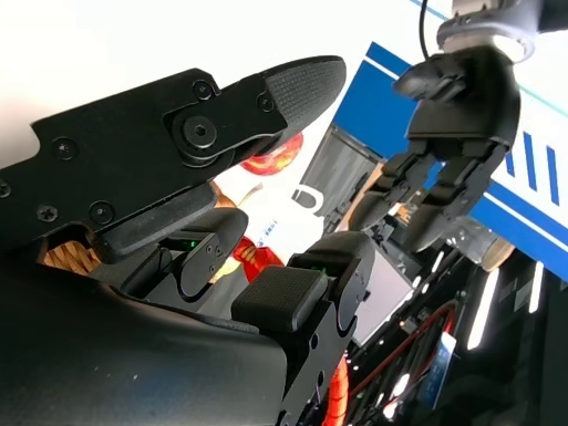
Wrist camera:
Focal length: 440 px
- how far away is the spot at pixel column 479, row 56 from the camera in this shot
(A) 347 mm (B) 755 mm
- (A) 347 mm
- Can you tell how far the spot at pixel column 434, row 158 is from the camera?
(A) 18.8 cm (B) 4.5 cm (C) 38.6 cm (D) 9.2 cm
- (C) 38.6 cm
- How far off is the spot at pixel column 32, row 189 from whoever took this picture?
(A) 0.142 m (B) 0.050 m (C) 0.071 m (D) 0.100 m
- (C) 0.071 m
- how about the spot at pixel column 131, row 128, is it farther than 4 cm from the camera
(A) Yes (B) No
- (A) Yes
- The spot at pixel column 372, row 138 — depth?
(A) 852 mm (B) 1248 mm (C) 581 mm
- (B) 1248 mm
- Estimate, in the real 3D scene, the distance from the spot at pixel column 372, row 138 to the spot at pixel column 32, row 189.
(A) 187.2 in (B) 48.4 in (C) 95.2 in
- (B) 48.4 in
